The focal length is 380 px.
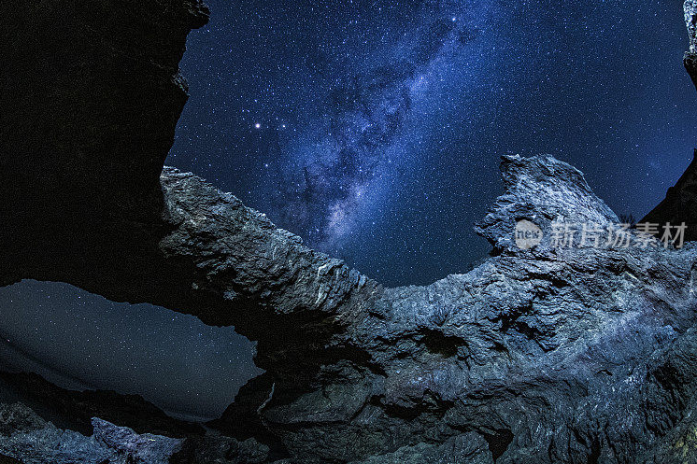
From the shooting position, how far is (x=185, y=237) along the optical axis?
16.5ft

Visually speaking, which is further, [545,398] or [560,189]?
[560,189]

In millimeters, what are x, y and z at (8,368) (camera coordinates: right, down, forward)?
(-6098, 2451, 6791)

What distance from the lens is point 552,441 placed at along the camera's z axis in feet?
12.6

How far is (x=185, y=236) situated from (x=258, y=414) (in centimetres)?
286

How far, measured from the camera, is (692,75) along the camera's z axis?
4885 millimetres

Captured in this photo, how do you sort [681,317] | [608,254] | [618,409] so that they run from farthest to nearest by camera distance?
[608,254] > [681,317] > [618,409]

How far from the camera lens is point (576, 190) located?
246 inches

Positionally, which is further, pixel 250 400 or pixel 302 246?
pixel 250 400

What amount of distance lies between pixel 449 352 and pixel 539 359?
1.11 m

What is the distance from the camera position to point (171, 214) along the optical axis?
5.02 metres

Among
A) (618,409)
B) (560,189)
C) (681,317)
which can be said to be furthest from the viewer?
(560,189)

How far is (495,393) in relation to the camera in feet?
15.2

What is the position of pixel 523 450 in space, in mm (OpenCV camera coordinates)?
(1853, 2317, 4002)

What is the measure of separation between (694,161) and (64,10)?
27.9 feet

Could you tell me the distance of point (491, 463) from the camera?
13.7 feet

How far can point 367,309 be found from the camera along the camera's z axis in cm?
558

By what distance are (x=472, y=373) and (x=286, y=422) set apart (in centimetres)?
261

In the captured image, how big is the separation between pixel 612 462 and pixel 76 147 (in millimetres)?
6256

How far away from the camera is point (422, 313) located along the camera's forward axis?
536 cm

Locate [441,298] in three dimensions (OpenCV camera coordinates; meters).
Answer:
(1.34, 0.96, 5.46)

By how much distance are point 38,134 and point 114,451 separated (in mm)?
4090

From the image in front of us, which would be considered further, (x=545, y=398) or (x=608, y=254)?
(x=608, y=254)
